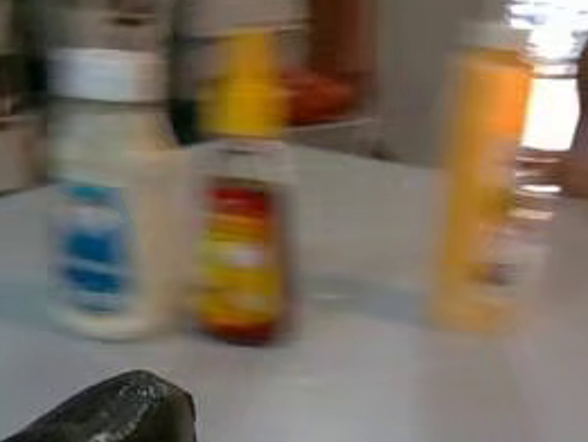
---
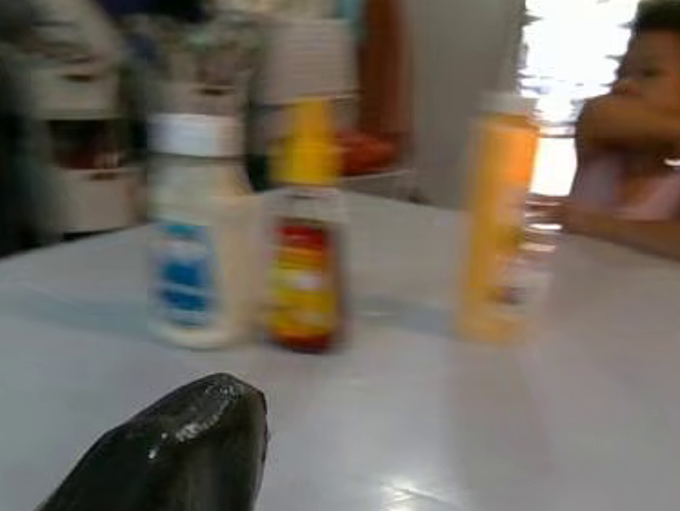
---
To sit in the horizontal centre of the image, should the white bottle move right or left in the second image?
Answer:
right
